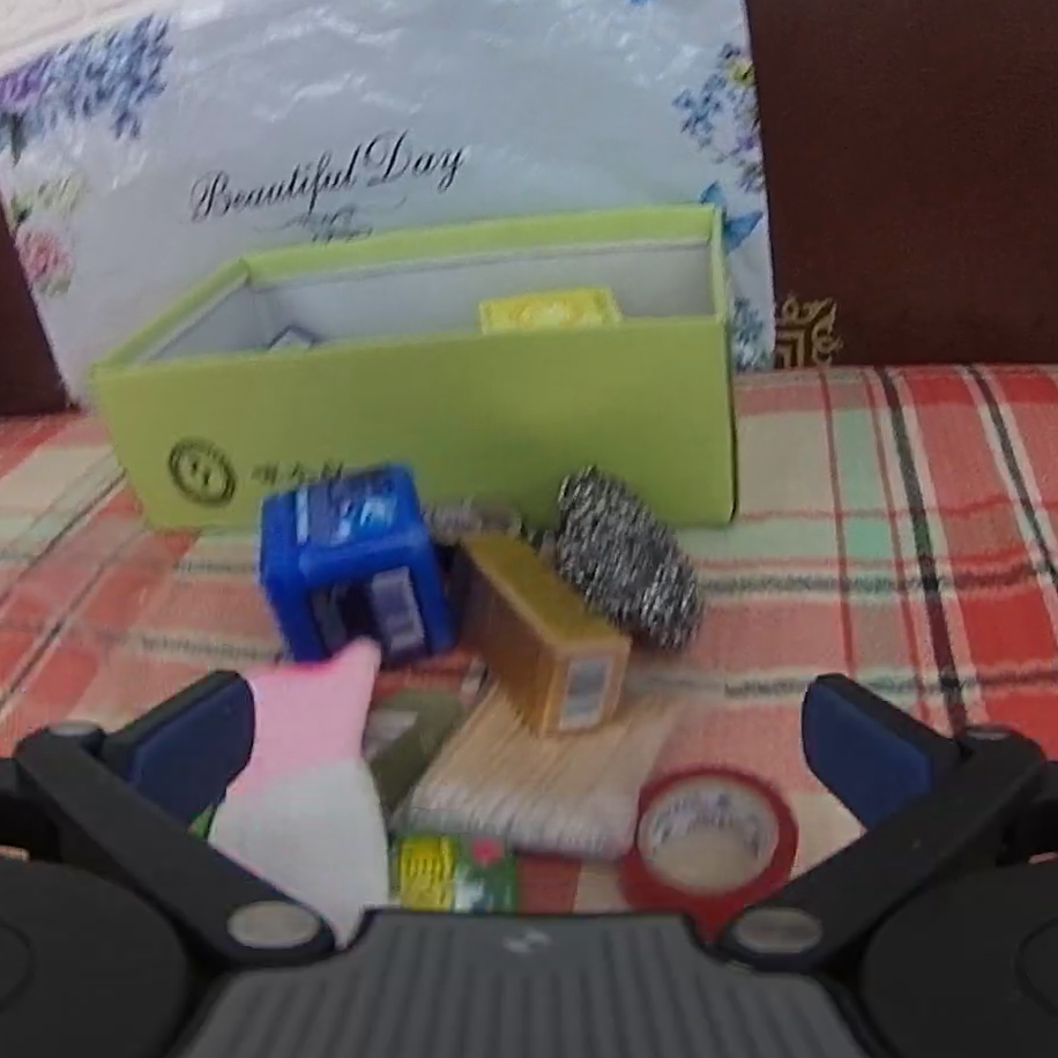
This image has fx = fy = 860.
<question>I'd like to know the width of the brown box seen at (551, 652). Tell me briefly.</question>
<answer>About 3.7 cm.</answer>
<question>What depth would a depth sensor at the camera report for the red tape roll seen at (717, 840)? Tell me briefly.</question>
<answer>I'd estimate 20.3 cm.</answer>
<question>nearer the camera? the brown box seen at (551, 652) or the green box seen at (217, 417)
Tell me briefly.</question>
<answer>The brown box.</answer>
